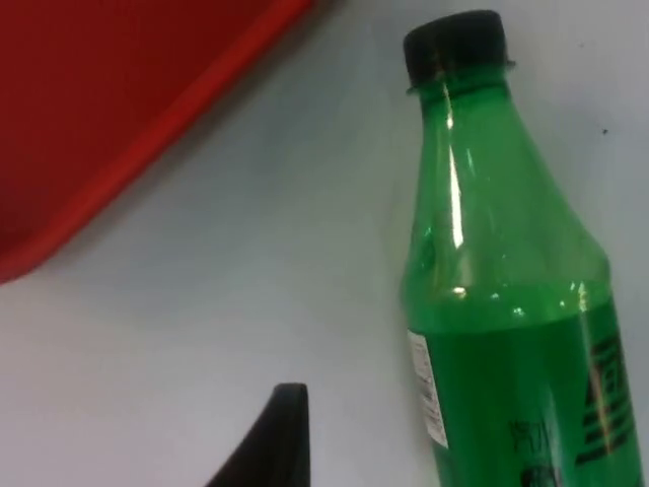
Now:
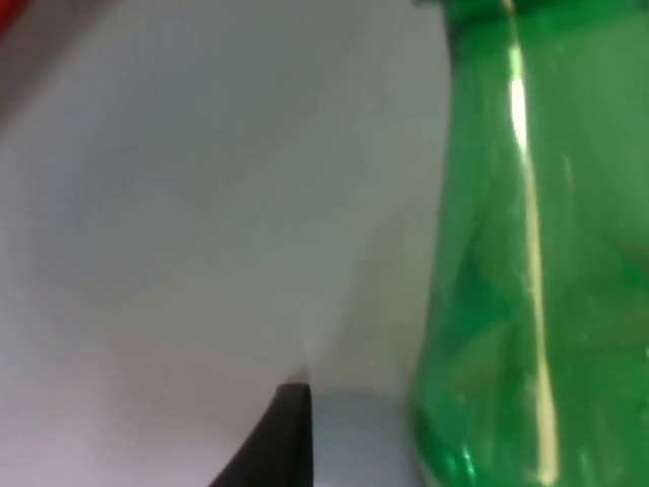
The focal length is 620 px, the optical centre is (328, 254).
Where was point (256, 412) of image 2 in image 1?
[312, 297]
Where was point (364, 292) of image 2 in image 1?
[374, 233]
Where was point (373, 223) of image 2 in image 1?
[380, 195]
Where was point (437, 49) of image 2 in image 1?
[415, 105]
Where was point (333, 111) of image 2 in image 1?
[360, 134]
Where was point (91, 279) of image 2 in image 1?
[232, 215]
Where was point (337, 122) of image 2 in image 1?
[362, 140]
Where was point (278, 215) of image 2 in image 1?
[330, 187]
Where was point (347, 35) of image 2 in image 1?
[369, 96]
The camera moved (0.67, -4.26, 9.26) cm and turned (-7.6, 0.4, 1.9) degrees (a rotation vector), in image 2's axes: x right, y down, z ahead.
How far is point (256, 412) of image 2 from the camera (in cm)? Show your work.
Same point in image 1: (312, 297)
Lens distortion: small
Corrected for the turn = (312, 297) rotated by (7.6, -0.4, -1.9) degrees = (308, 215)
Parallax in y = 215 - 412 = -197 px
Pixels from centre = 215 - 254 = -39 px
Depth = (focal length × move down - pixels from centre × move ahead) / parallax = (620 × (-4.26) - (-39) × 9.26) / (-197) = (-2641.2 - (-361.14)) / (-197) = -2280.06 / (-197) = 11.6 cm
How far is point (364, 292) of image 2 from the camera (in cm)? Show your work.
Same point in image 1: (374, 233)
Lens distortion: small
Corrected for the turn = (374, 233) rotated by (7.6, -0.4, -1.9) degrees = (368, 148)
Parallax in y = 148 - 292 = -144 px
Pixels from centre = 148 - 254 = -106 px
Depth = (focal length × move down - pixels from centre × move ahead) / parallax = (620 × (-4.26) - (-106) × 9.26) / (-144) = (-2641.2 - (-981.56)) / (-144) = -1659.64 / (-144) = 11.5 cm
